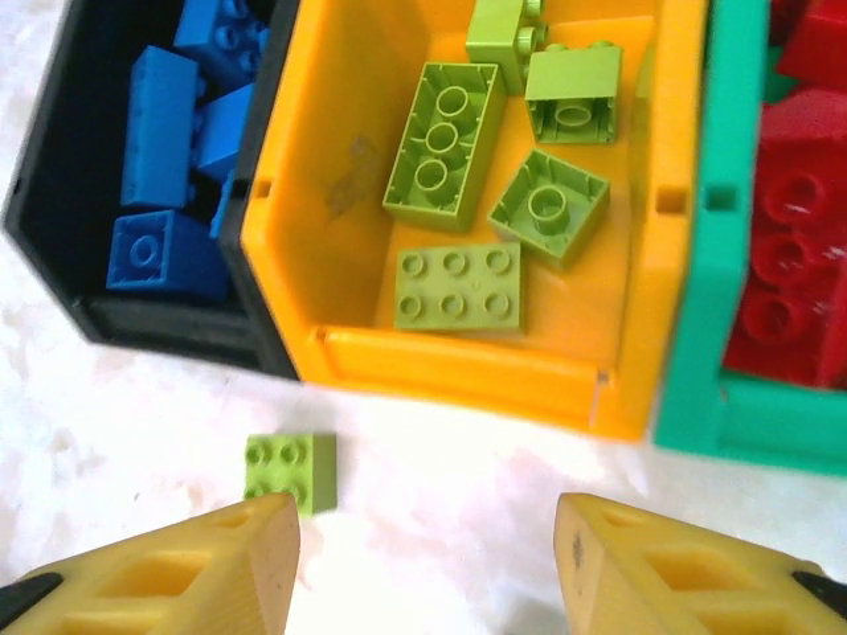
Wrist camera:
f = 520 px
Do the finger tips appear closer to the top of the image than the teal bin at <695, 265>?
no
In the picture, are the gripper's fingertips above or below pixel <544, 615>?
above
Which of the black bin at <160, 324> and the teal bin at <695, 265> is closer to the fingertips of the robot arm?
the teal bin
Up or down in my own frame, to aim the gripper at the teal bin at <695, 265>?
up
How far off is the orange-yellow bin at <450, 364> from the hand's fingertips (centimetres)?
7.6 centimeters
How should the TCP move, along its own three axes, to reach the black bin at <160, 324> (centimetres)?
left 11.0 centimeters, down 2.2 centimeters, forward 12.6 centimeters
